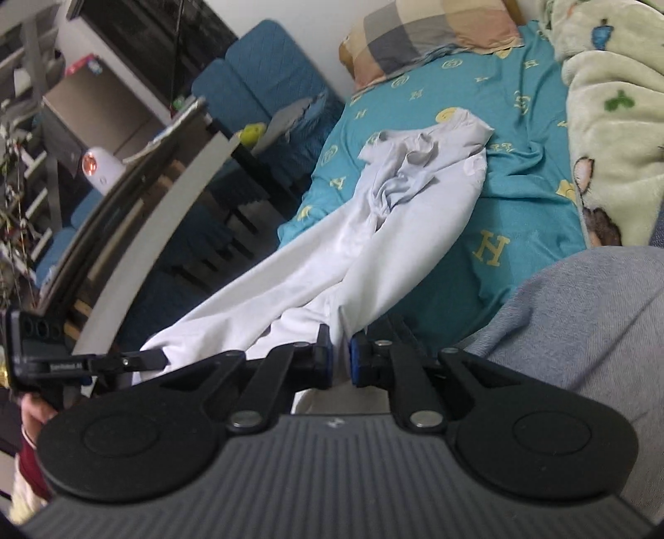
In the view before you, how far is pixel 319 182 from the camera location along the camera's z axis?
79.0cm

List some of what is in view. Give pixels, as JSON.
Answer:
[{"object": "grey-clad leg", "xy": [580, 331]}]

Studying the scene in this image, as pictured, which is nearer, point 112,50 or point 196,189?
point 196,189

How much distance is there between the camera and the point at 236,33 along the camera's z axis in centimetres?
128.5

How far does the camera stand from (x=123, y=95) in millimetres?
1597

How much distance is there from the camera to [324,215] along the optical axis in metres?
0.638

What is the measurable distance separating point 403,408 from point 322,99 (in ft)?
4.927

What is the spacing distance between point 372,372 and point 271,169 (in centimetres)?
144.1

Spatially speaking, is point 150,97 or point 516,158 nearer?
point 516,158

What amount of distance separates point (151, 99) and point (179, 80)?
33.4cm

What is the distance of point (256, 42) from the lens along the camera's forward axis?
1.273 m

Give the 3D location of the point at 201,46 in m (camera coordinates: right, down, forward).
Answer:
(-0.838, -1.305, 1.440)

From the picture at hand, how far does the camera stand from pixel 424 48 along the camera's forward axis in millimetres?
912

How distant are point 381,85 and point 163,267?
116.4 cm

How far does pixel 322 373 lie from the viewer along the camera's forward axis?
9.4 cm

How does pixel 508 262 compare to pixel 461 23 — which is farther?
pixel 461 23

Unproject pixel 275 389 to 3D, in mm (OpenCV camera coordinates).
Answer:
(-15, 31, 68)

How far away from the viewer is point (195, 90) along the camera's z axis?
4.963 feet
